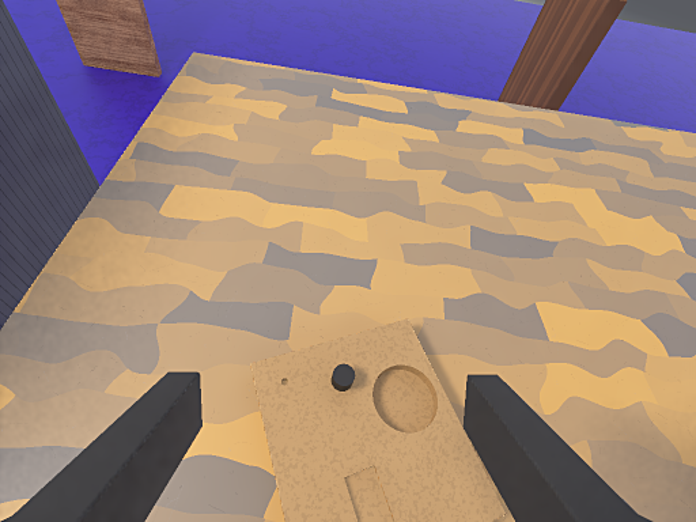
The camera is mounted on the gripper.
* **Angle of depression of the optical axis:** 52 degrees
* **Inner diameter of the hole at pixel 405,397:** 2.1 inches
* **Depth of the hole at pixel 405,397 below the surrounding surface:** 0.4 inches
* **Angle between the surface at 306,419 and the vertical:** 90 degrees
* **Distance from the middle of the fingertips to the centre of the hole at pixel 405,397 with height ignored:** 3.7 inches
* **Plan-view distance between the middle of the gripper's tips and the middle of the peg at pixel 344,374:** 2.9 inches
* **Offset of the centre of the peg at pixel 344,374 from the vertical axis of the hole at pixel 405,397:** 2.1 inches
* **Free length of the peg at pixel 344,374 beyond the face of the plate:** 0.5 inches
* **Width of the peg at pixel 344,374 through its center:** 0.7 inches
